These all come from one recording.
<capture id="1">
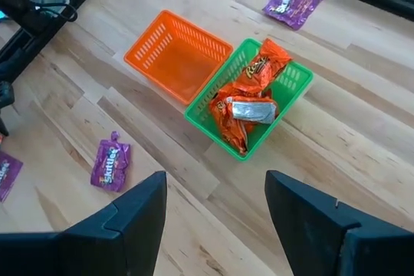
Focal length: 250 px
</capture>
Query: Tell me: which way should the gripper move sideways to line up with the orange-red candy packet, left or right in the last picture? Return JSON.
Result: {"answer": "right"}
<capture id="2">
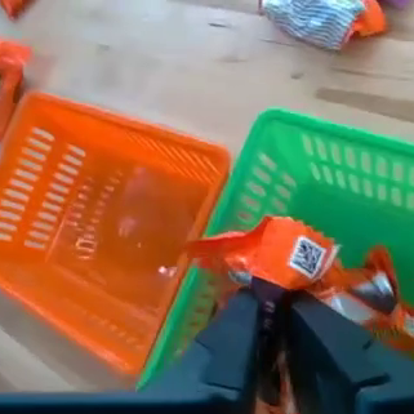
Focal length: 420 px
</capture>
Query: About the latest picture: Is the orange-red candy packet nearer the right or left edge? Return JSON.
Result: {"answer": "left"}
